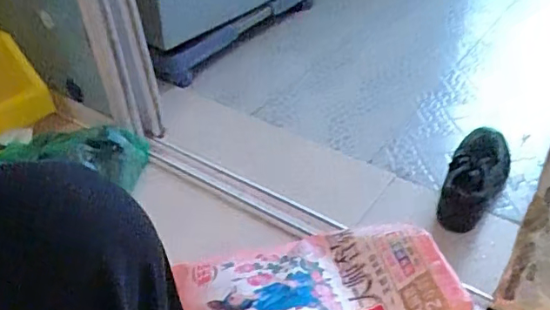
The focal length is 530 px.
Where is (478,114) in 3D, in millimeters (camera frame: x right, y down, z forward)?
(412, -82, 1071)

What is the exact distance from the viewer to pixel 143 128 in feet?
3.39

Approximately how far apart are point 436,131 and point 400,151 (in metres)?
0.11

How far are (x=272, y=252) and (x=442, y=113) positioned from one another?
0.52 meters

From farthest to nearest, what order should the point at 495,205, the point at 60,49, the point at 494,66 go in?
the point at 494,66 → the point at 60,49 → the point at 495,205

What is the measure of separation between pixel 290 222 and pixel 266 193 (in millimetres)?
65

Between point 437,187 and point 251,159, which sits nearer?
point 437,187

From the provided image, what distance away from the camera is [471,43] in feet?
4.15

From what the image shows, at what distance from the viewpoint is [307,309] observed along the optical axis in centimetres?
60.7

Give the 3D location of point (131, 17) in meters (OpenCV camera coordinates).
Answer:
(-0.245, -0.235, 0.904)

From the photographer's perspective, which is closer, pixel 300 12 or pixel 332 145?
pixel 332 145

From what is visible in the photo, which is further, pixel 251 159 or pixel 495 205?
pixel 251 159

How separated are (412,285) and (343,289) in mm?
94

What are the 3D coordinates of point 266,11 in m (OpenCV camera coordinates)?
(-0.019, -0.325, 1.199)

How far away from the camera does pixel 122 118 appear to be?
1021 millimetres

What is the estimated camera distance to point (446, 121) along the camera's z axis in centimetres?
107.3

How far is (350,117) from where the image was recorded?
109.3cm

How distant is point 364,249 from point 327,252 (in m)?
0.06

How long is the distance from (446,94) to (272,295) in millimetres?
669

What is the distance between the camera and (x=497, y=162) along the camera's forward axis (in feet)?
2.87

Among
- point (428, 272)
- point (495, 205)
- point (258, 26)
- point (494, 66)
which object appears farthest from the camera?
point (258, 26)

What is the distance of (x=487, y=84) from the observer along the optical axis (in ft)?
3.56

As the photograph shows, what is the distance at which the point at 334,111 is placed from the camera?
107.6 centimetres
